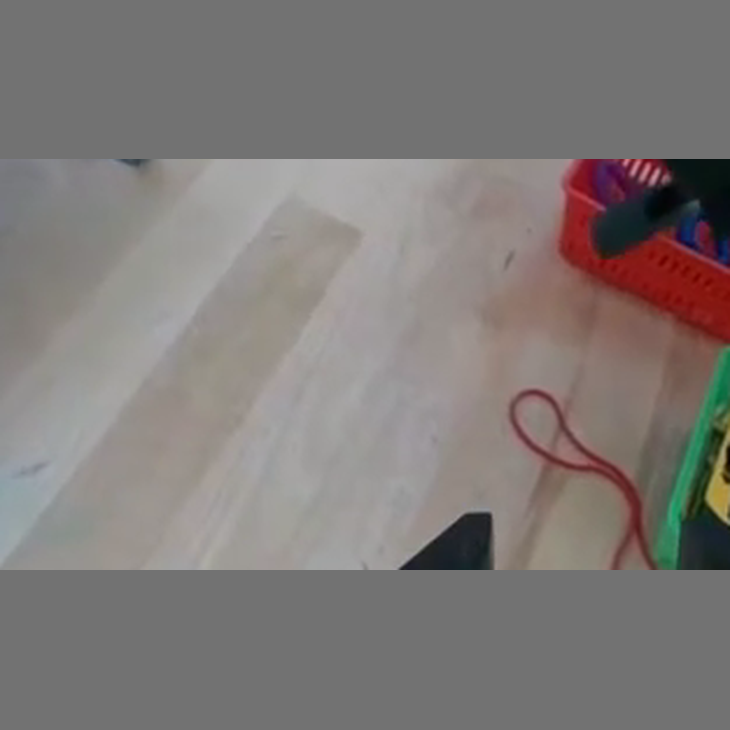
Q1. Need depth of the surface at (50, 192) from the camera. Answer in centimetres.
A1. 42.6

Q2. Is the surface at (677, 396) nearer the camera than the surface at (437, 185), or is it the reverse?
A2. surface at (677, 396)

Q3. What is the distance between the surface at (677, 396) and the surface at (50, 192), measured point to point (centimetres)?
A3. 34.6

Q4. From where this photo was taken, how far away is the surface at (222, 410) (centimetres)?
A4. 36.7

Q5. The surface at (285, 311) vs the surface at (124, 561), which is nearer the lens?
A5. surface at (124, 561)

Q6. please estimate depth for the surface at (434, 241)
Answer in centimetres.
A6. 43.8

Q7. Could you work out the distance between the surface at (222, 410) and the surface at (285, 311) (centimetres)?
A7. 6.3

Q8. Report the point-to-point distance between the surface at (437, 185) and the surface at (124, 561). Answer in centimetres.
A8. 27.2

